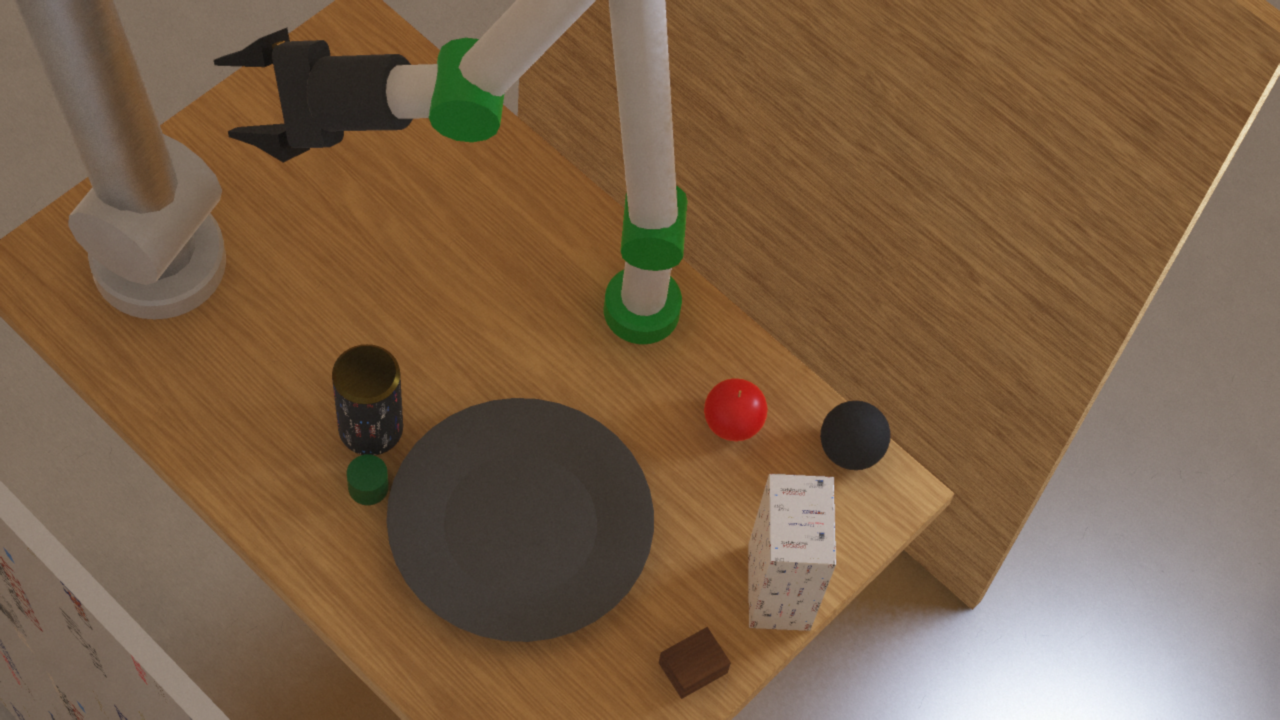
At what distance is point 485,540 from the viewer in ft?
6.836

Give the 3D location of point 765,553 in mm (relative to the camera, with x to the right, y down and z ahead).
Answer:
(117, 181, 1958)

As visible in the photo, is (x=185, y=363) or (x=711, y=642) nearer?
(x=711, y=642)

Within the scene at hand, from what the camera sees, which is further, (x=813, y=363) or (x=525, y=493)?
(x=813, y=363)

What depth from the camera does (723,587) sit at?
2.082 m

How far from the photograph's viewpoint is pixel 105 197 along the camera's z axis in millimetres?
2045

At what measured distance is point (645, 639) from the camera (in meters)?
2.050

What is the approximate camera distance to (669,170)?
77.52 inches

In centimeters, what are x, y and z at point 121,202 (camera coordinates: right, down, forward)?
(-50.6, -15.4, 204.3)

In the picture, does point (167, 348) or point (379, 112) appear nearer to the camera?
point (379, 112)

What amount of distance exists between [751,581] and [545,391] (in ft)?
0.986

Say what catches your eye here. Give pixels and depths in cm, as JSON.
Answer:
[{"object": "ball", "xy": [855, 435], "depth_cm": 209.9}, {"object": "cylinder", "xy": [367, 479], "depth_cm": 207.4}]

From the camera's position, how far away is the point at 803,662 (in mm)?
2884

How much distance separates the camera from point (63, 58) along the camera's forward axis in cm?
186.0

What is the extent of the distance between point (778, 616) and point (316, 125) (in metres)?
0.645

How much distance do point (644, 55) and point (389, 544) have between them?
1.868ft

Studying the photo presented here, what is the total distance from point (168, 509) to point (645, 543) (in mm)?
1078

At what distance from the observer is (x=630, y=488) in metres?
2.109
